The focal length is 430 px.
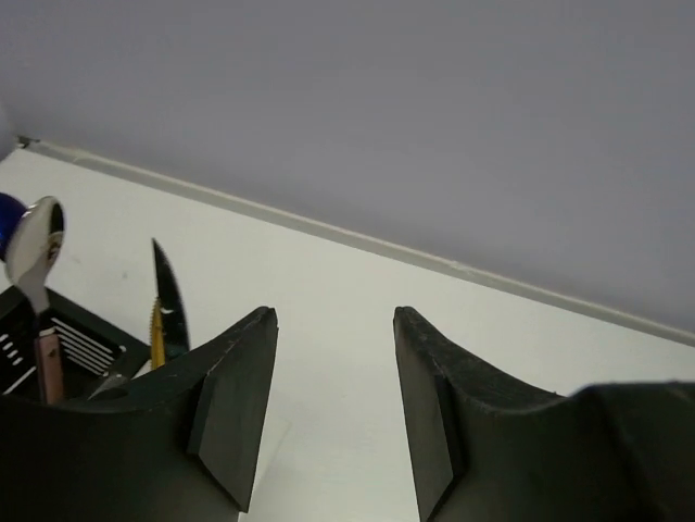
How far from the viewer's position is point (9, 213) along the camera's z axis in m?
0.268

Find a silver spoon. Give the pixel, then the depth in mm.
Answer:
(38, 244), 268 mm

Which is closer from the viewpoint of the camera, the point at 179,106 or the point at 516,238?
the point at 179,106

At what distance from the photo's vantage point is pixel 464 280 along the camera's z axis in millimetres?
628

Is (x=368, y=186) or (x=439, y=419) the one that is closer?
(x=439, y=419)

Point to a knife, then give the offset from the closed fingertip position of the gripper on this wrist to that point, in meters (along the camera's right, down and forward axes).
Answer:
(167, 299), offset (-0.105, 0.003, 0.107)

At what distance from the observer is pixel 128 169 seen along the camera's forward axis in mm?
560

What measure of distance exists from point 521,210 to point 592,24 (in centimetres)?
23.5

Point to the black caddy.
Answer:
(76, 342)

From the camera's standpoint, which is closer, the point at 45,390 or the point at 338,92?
the point at 45,390

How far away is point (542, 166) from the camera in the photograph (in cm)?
51.0

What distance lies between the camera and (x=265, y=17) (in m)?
0.406

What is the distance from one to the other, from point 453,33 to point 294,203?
29.6 centimetres

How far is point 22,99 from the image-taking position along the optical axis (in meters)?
0.504

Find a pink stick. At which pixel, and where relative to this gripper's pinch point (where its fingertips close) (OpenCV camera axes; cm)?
[50, 369], offset (-20.2, 5.4, 14.1)

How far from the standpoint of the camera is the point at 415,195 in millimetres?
565

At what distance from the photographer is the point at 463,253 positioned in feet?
2.120

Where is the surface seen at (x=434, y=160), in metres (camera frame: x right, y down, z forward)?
(0.103, -0.130, 0.518)

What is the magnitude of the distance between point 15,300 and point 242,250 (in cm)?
26.6

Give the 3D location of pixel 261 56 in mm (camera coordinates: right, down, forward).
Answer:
(-92, -218, 436)

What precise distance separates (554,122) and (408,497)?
0.422 meters

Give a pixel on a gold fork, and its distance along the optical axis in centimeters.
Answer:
[156, 331], 25.2 centimeters
